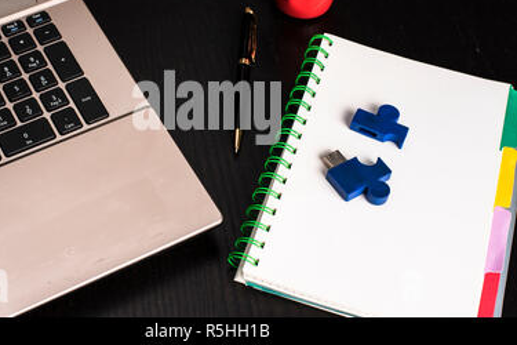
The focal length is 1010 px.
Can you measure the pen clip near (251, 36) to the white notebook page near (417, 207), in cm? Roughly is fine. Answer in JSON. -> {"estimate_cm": 18}
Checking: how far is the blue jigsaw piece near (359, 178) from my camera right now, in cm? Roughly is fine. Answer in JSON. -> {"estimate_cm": 66}
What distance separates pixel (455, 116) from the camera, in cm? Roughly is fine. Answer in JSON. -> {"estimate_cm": 70}
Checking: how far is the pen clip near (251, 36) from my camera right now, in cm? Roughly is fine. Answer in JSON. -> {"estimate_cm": 75}
